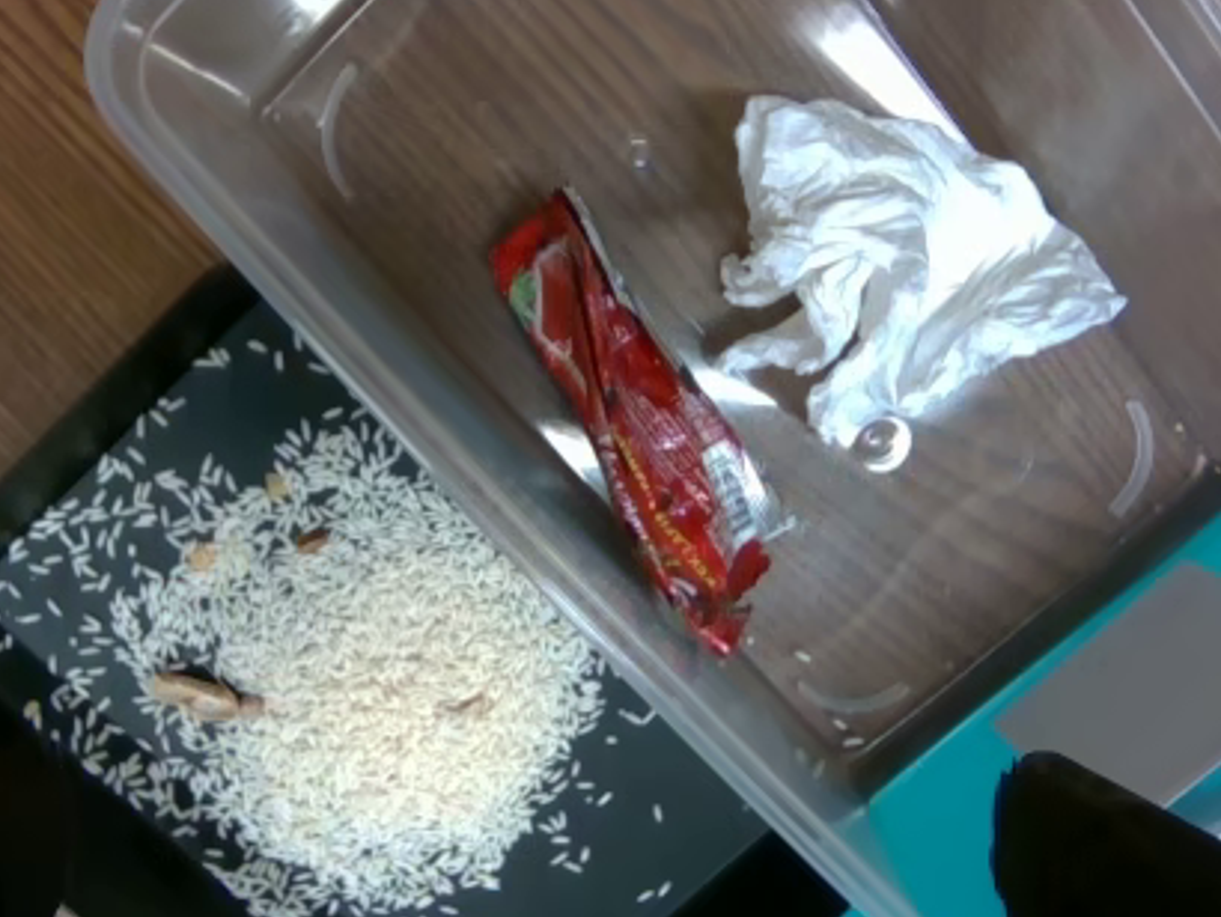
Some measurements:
Determine the length of the crinkled red snack wrapper at (692, 501). (in millimetres) Answer: Around 131 millimetres.
Give the 3D distance separating the crinkled red snack wrapper at (692, 501) and the white tissue at (924, 254). (in millimetres) Answer: Around 95 millimetres.
What's the distance from my viewpoint to the white tissue at (924, 254) (millimetres)? Answer: Around 246 millimetres.
